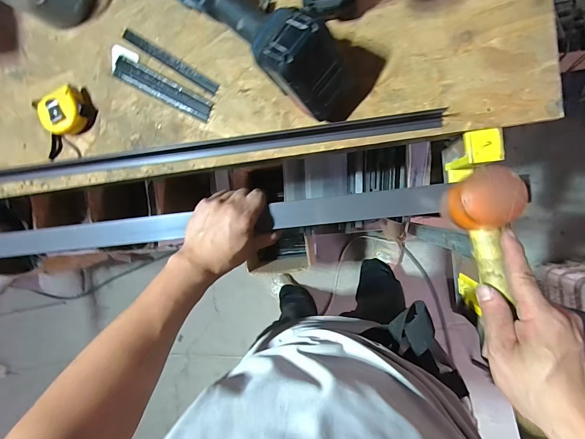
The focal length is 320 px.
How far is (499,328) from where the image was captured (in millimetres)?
292

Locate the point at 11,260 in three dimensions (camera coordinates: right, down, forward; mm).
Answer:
(-962, 140, 1088)

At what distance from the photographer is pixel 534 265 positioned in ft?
4.08

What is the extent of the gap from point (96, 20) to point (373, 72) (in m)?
0.44

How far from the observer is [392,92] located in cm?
43.6

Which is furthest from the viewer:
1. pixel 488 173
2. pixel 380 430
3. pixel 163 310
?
pixel 163 310

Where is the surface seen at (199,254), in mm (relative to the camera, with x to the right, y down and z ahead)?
(-115, 44, 396)

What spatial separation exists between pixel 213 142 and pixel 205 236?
0.535 ft

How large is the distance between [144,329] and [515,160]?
1.47 meters

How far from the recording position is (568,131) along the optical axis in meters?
1.23

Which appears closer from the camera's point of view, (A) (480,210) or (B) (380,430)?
(B) (380,430)

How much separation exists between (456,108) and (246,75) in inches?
11.70

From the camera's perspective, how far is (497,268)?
31.7cm

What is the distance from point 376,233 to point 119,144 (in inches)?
40.48

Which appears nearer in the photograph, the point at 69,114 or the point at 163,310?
the point at 163,310

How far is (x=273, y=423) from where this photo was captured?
0.838 ft

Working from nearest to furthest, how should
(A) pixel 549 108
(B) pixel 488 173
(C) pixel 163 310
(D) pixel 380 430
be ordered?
(D) pixel 380 430 → (B) pixel 488 173 → (C) pixel 163 310 → (A) pixel 549 108

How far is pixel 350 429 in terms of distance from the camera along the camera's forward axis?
245 millimetres

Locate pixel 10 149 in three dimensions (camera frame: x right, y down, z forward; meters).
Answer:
(-0.477, -0.118, 0.537)

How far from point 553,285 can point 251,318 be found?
1207 mm

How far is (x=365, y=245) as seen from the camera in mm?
1339

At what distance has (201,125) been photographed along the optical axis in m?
0.48

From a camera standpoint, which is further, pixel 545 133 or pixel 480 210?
pixel 545 133
